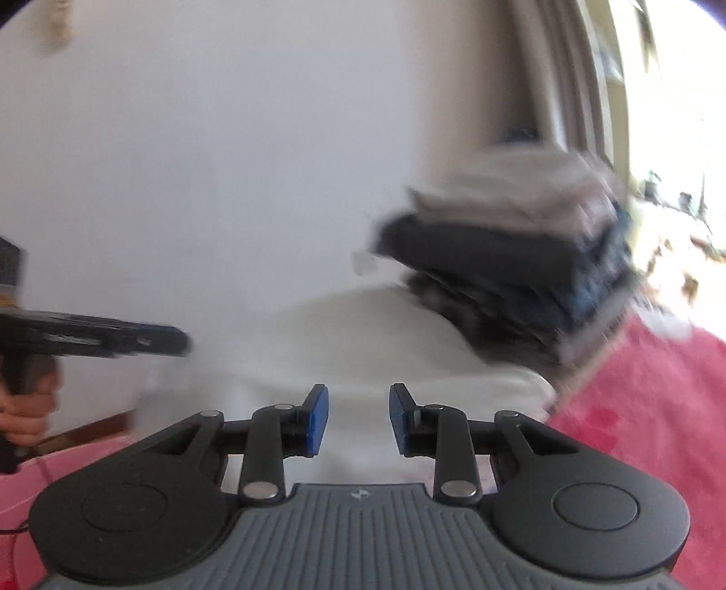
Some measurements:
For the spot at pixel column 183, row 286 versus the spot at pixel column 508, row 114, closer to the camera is the spot at pixel column 183, row 286.
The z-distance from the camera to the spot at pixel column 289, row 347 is 238 mm.
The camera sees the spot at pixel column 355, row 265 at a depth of 1116 mm.
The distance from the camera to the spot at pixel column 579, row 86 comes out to 844 mm.
